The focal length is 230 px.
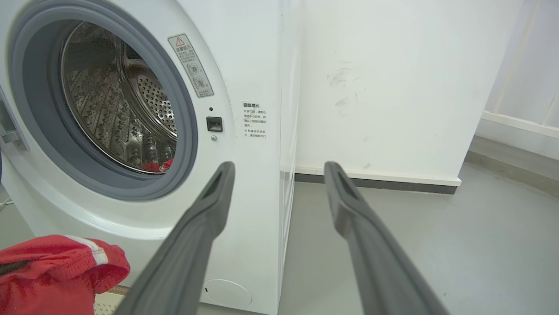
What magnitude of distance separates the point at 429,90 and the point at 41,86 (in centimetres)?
106.8

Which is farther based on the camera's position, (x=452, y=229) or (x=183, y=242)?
(x=452, y=229)

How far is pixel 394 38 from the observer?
0.76 meters

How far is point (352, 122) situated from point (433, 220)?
472mm

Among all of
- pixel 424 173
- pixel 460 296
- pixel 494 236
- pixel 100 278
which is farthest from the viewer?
pixel 424 173

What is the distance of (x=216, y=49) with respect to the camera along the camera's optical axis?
26.5cm

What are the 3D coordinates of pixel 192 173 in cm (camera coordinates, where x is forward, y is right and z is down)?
(38.4, -14.8, 2.7)

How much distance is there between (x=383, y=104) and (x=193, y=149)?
745 mm

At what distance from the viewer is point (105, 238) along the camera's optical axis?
0.47 m

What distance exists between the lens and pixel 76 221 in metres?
0.46

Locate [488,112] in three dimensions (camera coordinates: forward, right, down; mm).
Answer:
(1247, 1163, -252)

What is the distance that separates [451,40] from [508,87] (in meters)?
0.78

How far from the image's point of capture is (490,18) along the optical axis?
0.69m

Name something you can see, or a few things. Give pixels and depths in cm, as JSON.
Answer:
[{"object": "dark skirting", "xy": [379, 183], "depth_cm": 99.4}]

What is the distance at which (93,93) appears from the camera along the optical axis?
24.56 inches

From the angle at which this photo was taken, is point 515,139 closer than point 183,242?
No

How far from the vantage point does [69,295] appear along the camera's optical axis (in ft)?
0.73

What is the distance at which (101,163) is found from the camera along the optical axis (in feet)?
1.61
